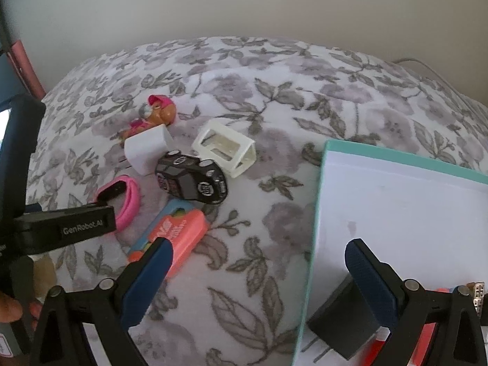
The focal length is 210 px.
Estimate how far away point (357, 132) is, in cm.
21.3
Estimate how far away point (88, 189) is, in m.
0.196
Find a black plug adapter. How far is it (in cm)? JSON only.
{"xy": [340, 325], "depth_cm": 9.8}
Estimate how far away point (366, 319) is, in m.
0.096
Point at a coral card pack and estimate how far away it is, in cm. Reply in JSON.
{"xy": [176, 234], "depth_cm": 14.5}
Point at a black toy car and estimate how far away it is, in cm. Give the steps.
Pixel: (190, 179)
Edges: (186, 200), (197, 157)
Size in pixels = √((197 - 186)² + (200 - 157)²) = 44 px
True size ≈ 3.4 cm
Distance from the camera = focal length × true size / size in pixels = 210 × 3.4 / 44 = 16.2 cm
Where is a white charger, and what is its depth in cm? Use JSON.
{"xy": [147, 149], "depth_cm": 17.2}
